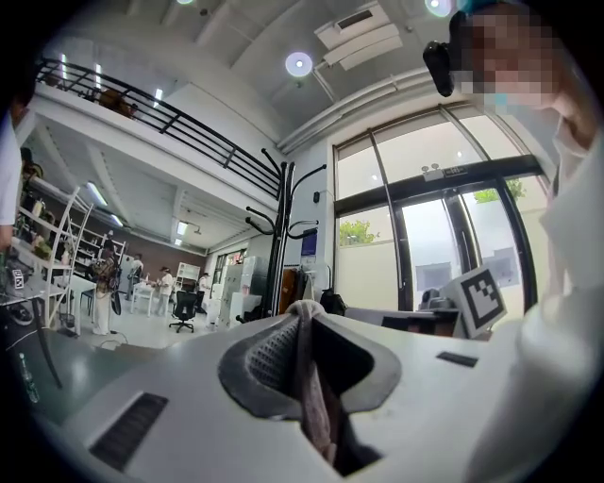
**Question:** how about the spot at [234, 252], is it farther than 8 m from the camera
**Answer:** No.

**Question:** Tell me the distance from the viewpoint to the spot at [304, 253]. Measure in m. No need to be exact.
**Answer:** Looks like 2.22 m.

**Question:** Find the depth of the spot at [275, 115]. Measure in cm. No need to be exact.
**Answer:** Approximately 315 cm.

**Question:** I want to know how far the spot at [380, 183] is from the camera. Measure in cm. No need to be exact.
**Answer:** Depth: 207 cm.

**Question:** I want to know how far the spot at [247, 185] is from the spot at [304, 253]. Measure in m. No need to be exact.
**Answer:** It's about 1.50 m.

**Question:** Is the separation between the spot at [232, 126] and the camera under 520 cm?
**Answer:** Yes.

